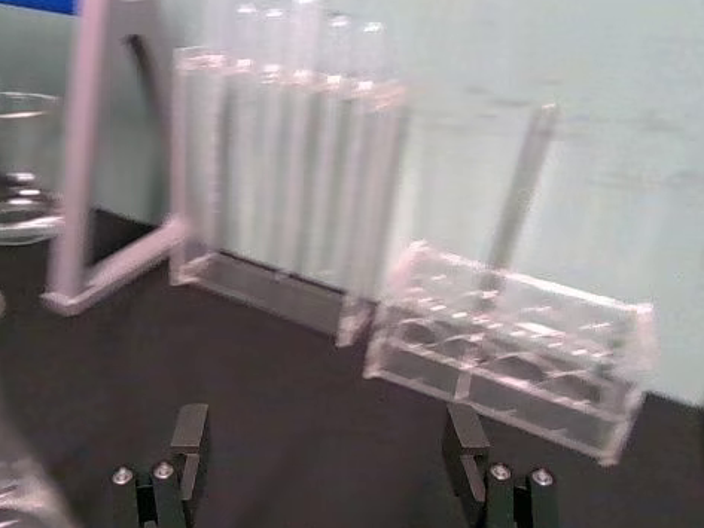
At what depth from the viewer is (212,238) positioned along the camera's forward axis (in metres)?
0.502

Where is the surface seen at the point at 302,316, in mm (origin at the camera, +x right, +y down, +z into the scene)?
(-38, 40, 451)

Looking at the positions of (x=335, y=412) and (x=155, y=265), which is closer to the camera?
(x=335, y=412)

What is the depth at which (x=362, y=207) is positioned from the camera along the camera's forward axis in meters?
0.459

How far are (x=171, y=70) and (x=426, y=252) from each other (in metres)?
0.242

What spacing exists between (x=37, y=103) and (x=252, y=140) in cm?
20.9

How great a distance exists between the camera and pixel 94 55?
0.364 m

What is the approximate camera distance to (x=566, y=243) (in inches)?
16.34

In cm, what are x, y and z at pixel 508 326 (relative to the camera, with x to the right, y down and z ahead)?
(11.4, 4.6, 44.5)

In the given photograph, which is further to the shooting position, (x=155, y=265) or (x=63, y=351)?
(x=155, y=265)

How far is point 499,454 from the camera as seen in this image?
0.358m

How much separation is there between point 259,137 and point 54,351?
0.222m

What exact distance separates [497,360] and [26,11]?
524mm

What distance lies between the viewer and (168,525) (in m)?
0.126

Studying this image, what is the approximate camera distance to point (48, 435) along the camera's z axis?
314 millimetres

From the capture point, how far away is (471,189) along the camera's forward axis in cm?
42.5

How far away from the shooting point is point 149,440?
12.71 inches

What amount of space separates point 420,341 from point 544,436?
10.4 cm

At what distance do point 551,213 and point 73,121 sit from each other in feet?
1.083

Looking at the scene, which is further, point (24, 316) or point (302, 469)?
point (24, 316)

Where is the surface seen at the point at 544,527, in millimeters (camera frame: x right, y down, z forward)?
(42, 58, 134)
